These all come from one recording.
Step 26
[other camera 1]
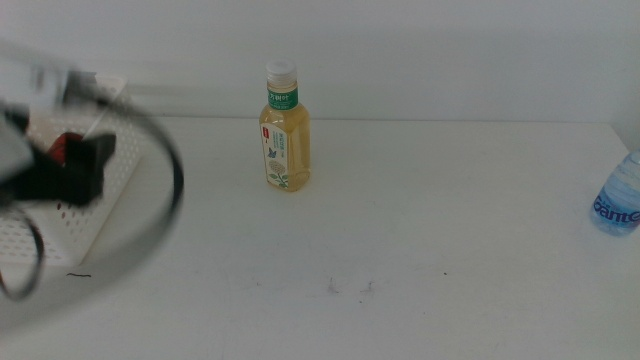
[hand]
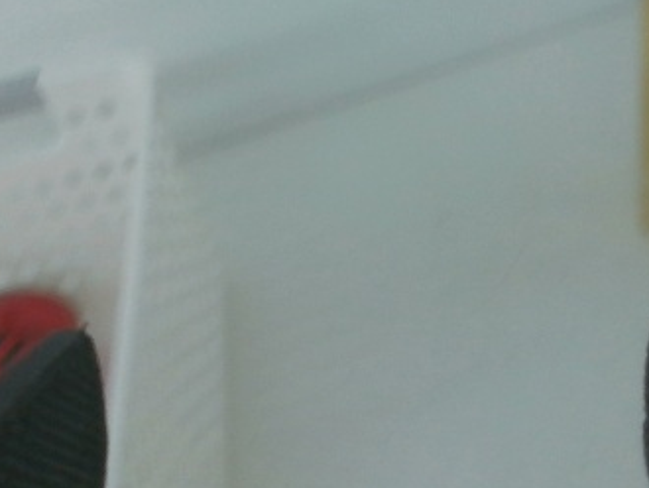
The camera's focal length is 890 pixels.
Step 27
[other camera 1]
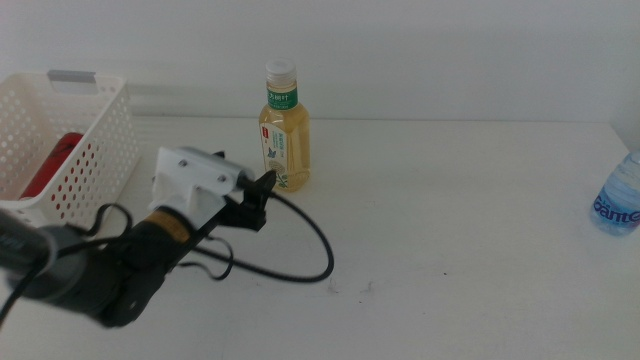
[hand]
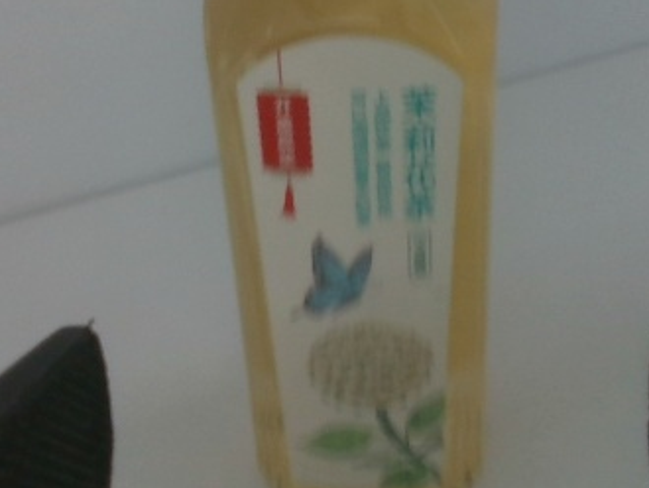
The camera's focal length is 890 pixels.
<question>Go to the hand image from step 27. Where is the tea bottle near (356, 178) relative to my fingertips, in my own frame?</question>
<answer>2 mm left / 2 mm up / 64 mm forward</answer>
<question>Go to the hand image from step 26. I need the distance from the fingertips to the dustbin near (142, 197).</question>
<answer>232 mm</answer>
